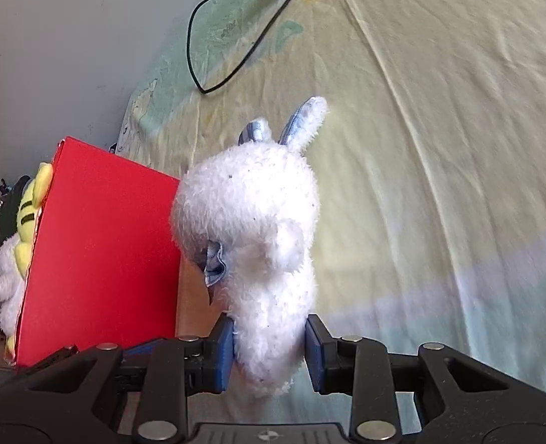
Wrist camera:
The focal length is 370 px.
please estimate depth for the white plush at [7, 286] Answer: Relative to the camera, the white plush at [7, 286] sits at a depth of 28.1 cm.
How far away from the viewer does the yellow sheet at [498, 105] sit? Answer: The depth of the yellow sheet at [498, 105] is 14.0 cm.
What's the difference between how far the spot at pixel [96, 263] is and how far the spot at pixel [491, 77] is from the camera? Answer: With the spot at pixel [491, 77] set to zero depth, the spot at pixel [96, 263] sits at 12.8 cm.
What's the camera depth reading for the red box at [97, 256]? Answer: Along the camera's viewing axis, the red box at [97, 256] is 27.6 cm out.
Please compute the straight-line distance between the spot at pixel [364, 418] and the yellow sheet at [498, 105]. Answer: A straight line from the spot at pixel [364, 418] to the yellow sheet at [498, 105] would be 14.6 cm long.
